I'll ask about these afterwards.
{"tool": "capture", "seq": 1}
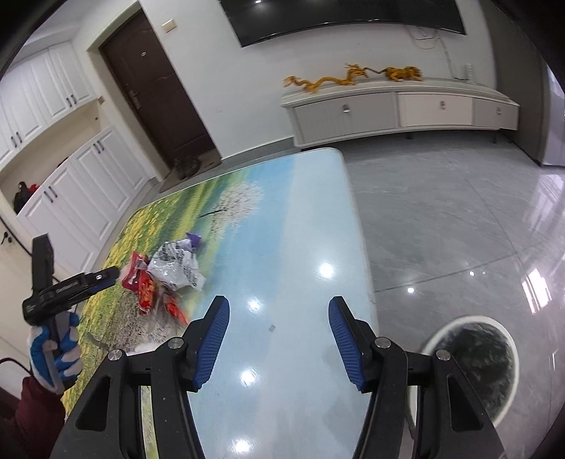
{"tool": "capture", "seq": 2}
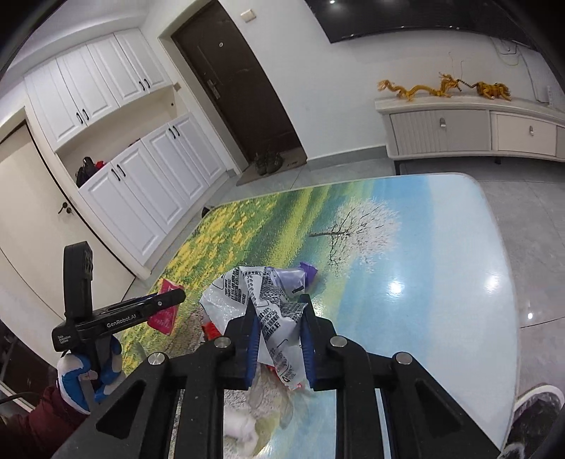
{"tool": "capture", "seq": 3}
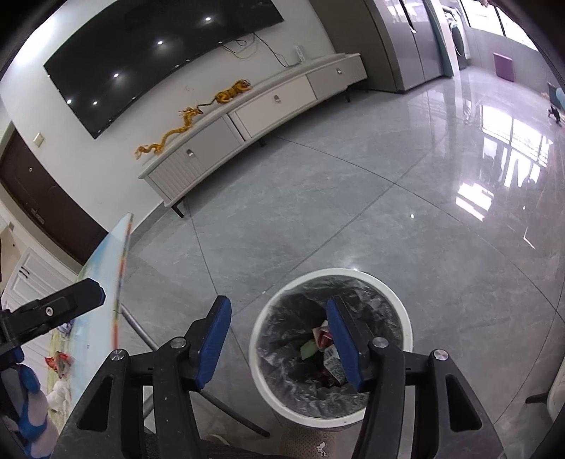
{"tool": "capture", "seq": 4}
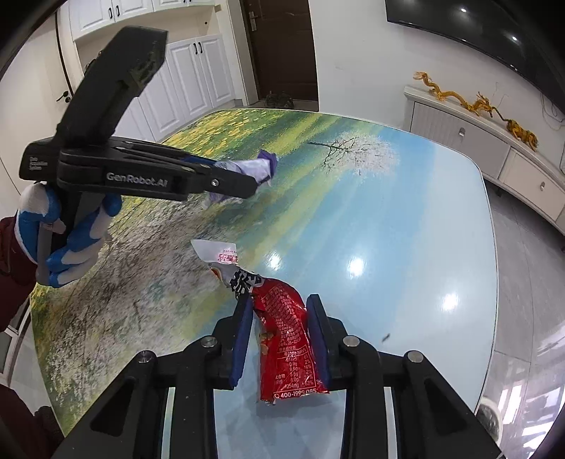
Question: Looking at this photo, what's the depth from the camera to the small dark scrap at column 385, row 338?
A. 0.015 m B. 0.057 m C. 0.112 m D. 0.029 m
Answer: C. 0.112 m

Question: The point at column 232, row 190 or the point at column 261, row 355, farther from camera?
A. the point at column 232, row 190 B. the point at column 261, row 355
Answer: A. the point at column 232, row 190

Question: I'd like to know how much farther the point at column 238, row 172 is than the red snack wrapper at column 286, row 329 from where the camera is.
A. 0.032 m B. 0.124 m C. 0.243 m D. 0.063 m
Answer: D. 0.063 m

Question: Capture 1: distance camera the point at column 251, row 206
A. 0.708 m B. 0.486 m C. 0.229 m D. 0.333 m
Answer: D. 0.333 m

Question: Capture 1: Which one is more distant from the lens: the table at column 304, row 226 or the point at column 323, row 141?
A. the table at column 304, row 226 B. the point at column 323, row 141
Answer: B. the point at column 323, row 141

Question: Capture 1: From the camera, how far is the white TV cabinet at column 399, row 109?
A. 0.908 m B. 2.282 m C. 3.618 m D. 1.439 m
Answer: A. 0.908 m

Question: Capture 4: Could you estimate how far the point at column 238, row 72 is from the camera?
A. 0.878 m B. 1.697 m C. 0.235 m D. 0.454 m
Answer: B. 1.697 m

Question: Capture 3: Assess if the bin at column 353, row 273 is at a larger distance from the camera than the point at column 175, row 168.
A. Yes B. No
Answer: B. No

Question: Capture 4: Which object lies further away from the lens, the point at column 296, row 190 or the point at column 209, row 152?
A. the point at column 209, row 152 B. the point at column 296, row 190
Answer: A. the point at column 209, row 152

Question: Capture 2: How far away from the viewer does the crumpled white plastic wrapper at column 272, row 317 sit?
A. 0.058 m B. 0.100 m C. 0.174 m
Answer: B. 0.100 m

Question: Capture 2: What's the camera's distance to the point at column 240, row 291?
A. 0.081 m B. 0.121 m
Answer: B. 0.121 m

